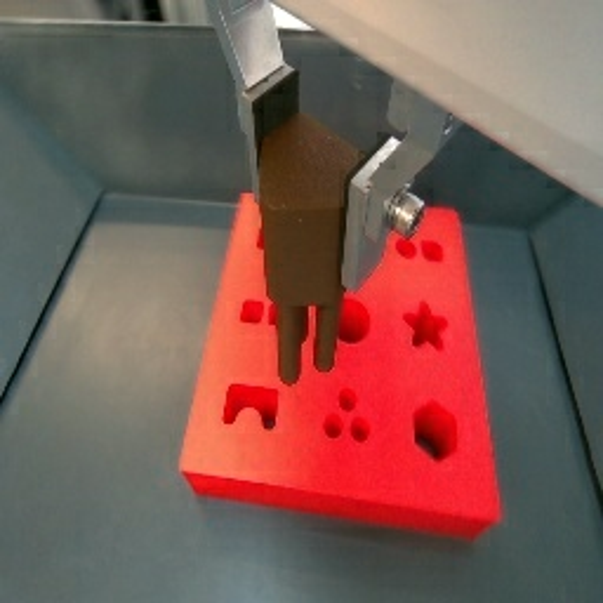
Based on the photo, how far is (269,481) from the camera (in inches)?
10.36

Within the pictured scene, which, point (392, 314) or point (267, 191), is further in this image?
point (392, 314)

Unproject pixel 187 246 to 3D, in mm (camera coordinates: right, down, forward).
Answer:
(-127, -49, 436)

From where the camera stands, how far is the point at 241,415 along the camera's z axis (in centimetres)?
28.6

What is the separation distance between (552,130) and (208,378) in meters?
0.275

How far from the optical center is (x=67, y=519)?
0.986 feet

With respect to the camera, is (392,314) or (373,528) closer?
(373,528)

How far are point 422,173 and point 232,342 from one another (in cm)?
26.3

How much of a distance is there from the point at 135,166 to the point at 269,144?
0.385 meters

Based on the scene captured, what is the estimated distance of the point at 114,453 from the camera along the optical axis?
325mm

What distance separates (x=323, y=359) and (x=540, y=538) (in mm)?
236

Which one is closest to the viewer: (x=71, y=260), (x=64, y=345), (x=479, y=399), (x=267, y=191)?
(x=267, y=191)

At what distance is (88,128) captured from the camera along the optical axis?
1.432 feet

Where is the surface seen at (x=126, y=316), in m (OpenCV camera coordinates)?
(-0.180, 0.012, 0.391)

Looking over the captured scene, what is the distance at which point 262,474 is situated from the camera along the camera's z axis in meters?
0.265

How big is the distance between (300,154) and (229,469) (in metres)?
0.197

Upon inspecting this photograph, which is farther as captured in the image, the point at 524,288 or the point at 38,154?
the point at 38,154

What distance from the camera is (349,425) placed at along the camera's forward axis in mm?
281

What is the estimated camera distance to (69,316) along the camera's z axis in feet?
1.287

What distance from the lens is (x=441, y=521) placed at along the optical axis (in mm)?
267

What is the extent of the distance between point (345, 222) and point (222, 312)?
22.6 cm

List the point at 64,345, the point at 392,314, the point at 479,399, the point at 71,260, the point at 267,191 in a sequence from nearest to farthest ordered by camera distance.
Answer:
the point at 267,191 < the point at 479,399 < the point at 392,314 < the point at 64,345 < the point at 71,260

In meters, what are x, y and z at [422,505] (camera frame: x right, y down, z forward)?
(0.089, 0.106, 0.254)
